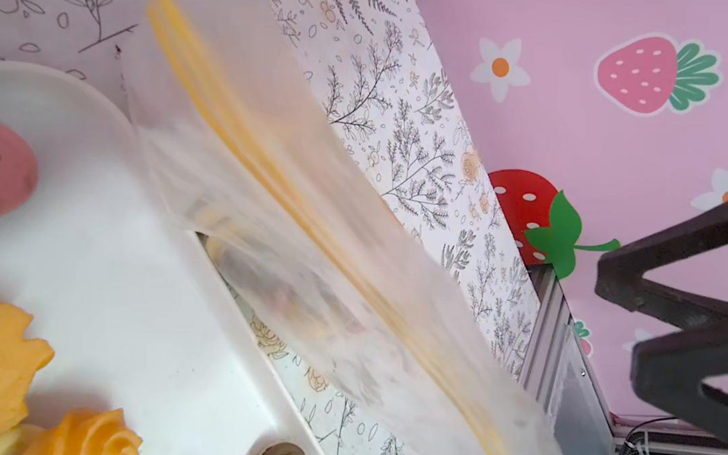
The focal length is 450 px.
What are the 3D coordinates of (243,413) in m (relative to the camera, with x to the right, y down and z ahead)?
(-0.054, 0.081, 0.216)

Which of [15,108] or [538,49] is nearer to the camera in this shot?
[15,108]

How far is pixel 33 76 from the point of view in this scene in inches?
7.01

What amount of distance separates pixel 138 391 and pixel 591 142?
17.10 inches

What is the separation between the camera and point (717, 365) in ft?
0.35

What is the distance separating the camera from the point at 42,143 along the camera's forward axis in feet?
0.58

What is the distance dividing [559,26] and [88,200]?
396mm

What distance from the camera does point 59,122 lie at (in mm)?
183

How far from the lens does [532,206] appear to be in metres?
0.52

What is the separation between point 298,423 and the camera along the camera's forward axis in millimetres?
225

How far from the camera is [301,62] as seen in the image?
28.0 centimetres

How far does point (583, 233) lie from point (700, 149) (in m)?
0.15

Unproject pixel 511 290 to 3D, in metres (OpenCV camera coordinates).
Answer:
(0.152, 0.061, 0.446)

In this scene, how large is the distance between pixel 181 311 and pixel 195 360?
2.1 centimetres

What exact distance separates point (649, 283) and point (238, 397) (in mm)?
181

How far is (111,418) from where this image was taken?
0.550 ft

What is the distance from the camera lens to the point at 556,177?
480 millimetres

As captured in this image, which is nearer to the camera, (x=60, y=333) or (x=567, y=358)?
(x=60, y=333)

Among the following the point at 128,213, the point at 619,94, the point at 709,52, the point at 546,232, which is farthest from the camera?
the point at 546,232

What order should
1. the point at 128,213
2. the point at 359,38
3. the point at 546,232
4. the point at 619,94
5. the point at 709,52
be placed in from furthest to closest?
the point at 546,232
the point at 619,94
the point at 709,52
the point at 359,38
the point at 128,213

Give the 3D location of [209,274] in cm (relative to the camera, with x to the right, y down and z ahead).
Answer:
(-6.8, 2.0, 21.2)

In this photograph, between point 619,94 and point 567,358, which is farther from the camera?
point 567,358

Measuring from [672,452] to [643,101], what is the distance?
454mm
